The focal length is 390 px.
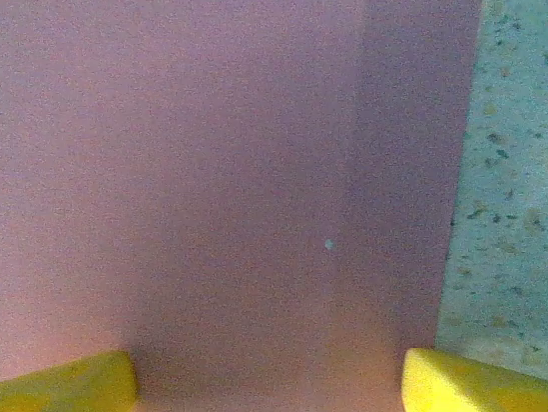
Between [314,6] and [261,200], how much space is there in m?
0.045

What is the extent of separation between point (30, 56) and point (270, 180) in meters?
0.063

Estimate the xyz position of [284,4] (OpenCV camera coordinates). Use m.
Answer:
(0.002, -0.045, 0.089)

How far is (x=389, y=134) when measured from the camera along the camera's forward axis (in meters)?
0.092

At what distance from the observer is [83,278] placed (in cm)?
9.4

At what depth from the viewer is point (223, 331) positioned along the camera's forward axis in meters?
0.095

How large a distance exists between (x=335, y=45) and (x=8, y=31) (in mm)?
76

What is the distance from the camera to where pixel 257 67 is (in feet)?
0.296

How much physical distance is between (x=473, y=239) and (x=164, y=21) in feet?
0.282

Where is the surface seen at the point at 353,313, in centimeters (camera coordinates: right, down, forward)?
(1.9, 2.6, 9.4)

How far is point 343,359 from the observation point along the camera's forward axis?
0.095 metres

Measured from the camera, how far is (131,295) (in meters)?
0.094

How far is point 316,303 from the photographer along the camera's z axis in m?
0.094

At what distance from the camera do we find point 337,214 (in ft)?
0.303

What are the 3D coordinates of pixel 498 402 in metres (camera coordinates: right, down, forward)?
(0.040, 0.035, 0.068)

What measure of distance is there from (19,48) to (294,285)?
8.6 centimetres

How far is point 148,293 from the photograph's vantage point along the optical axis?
94 mm

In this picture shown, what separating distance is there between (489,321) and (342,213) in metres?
0.041
